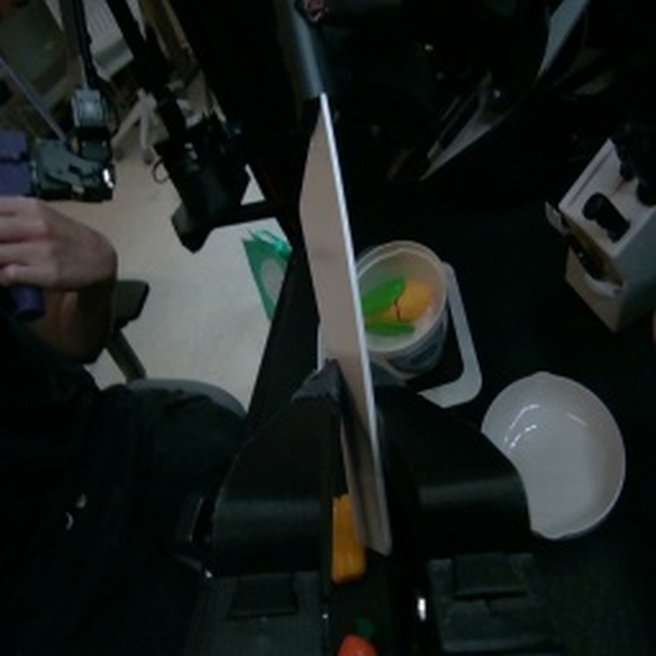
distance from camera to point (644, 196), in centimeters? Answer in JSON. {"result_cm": 31.9}
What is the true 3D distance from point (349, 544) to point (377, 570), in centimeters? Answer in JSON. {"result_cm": 3.0}
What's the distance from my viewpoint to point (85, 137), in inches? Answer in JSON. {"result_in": 22.0}
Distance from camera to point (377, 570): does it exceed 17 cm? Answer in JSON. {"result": true}
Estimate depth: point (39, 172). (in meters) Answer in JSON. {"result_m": 0.529}
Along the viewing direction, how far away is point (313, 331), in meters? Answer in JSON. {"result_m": 0.543}
